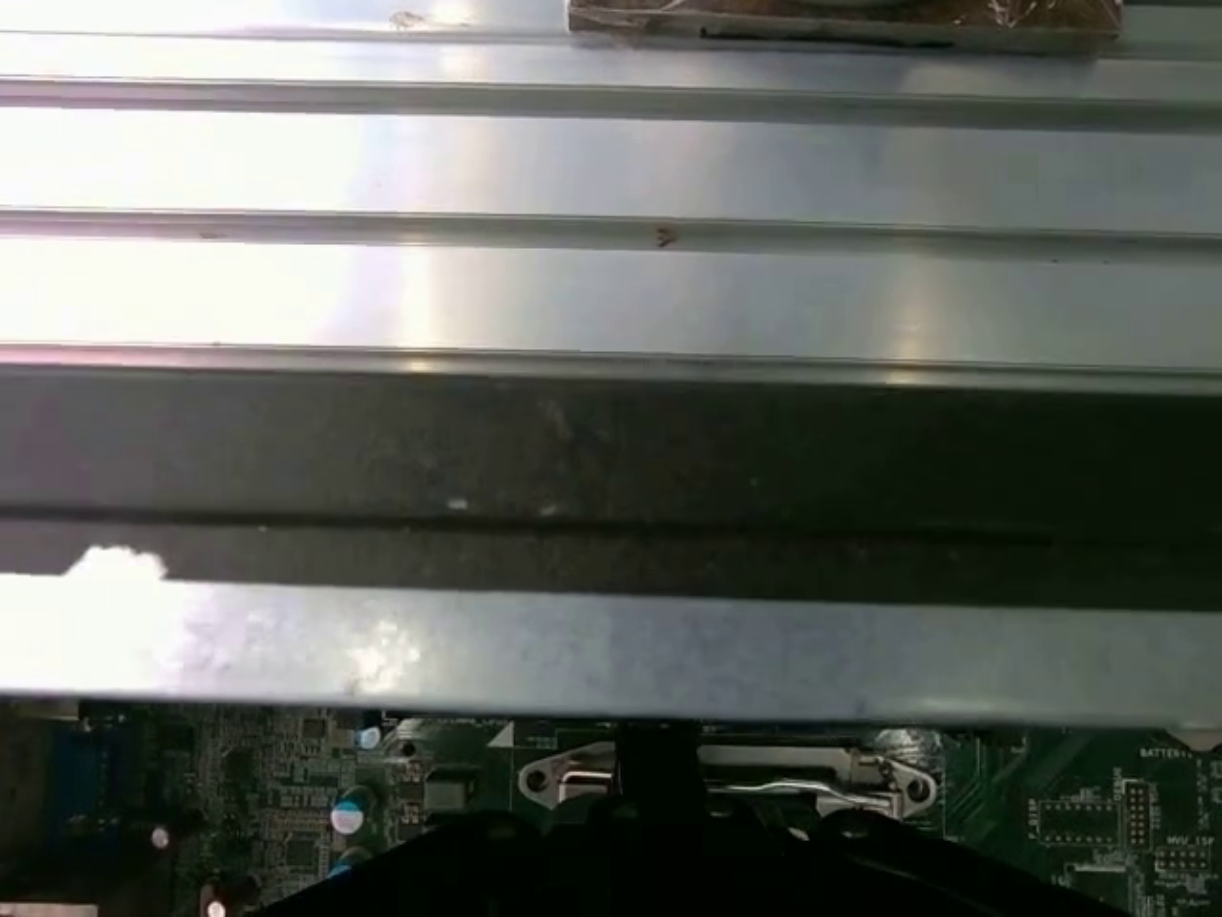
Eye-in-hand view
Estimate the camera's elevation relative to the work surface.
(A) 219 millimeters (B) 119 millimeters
A

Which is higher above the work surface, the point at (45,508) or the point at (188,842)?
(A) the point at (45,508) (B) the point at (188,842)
A

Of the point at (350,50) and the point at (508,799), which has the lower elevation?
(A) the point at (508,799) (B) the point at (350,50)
B

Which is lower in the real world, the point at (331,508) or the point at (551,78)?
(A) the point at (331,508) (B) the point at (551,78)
B

